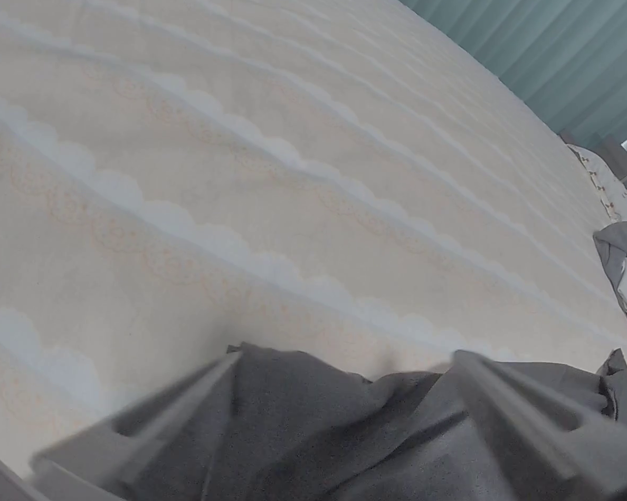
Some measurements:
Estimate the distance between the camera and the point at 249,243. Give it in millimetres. 133 millimetres
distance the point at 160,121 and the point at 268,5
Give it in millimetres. 266 millimetres
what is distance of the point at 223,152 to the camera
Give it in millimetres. 148 millimetres
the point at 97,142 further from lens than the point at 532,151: no
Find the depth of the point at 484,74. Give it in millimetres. 680 millimetres
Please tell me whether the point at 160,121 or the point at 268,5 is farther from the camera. the point at 268,5
